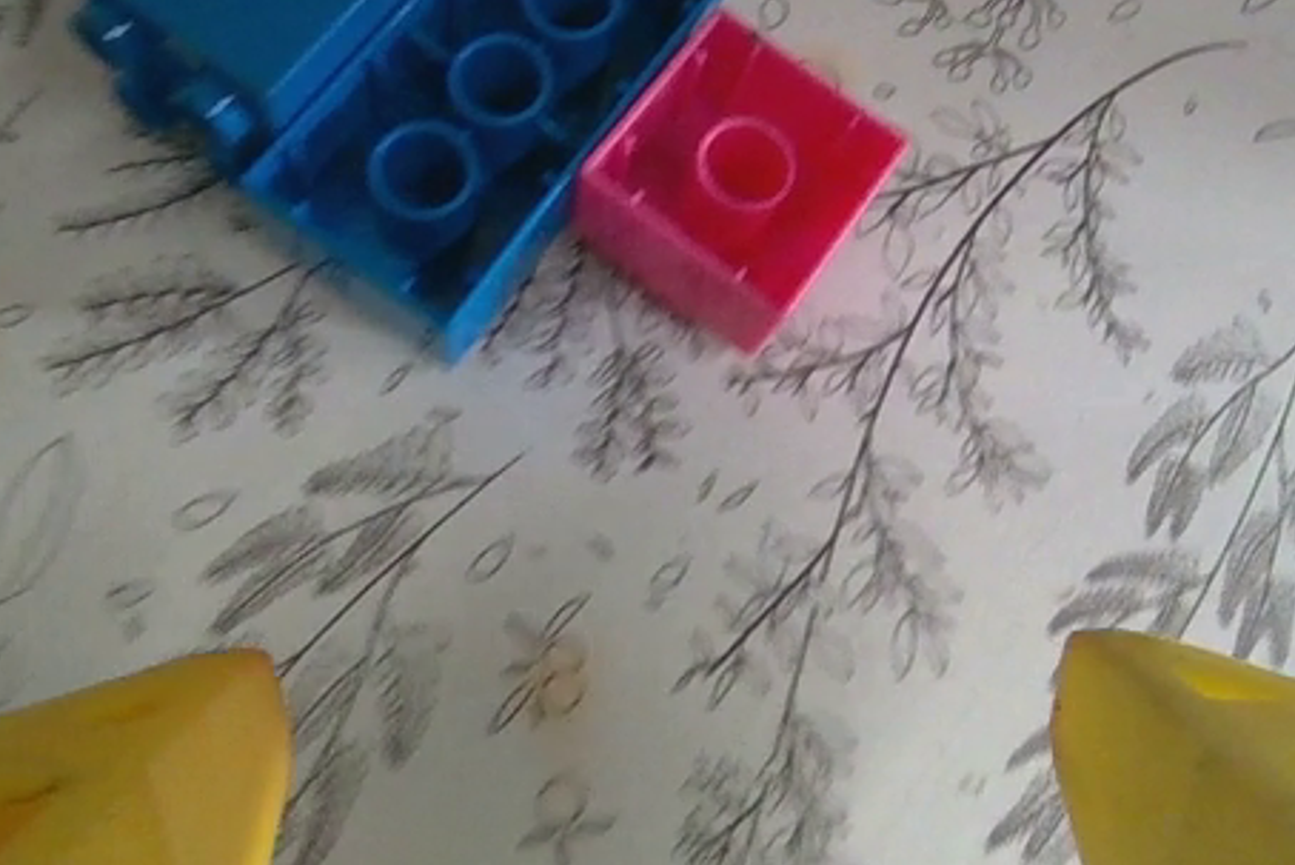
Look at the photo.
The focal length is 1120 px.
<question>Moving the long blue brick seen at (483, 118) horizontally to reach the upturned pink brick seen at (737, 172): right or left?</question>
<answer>right</answer>
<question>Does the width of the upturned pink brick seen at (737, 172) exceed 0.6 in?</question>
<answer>Yes.</answer>
